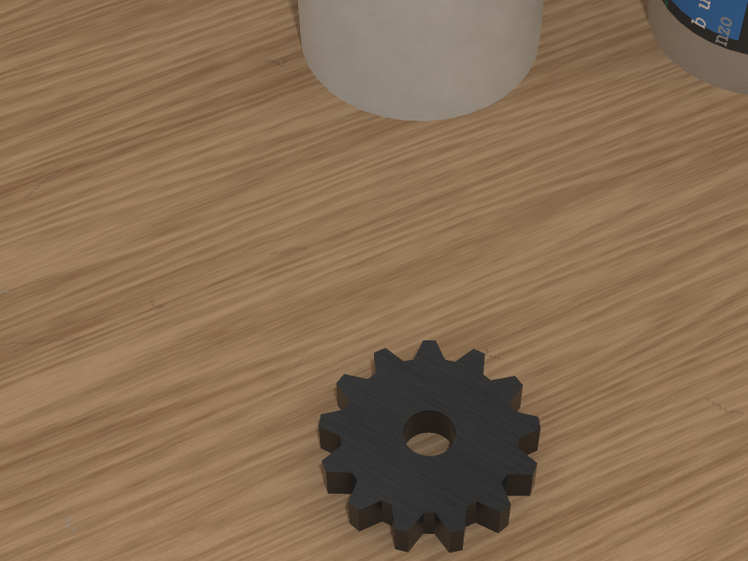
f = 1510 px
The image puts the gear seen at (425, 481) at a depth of 336 mm.
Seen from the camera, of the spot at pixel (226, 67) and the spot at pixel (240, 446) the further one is the spot at pixel (226, 67).
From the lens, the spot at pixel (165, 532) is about 340 mm away.
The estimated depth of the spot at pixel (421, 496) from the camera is 333 mm.
